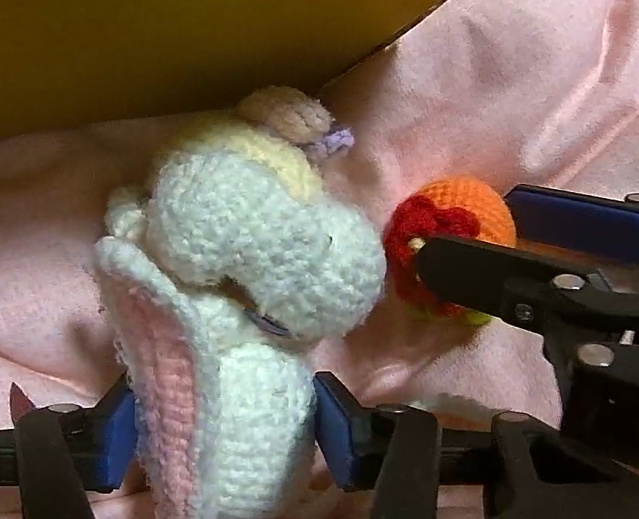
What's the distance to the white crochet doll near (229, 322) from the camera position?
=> From the viewpoint of this photo, the white crochet doll near (229, 322) is 12.5 cm away.
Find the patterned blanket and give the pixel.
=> This image doesn't seem to have a patterned blanket in it.
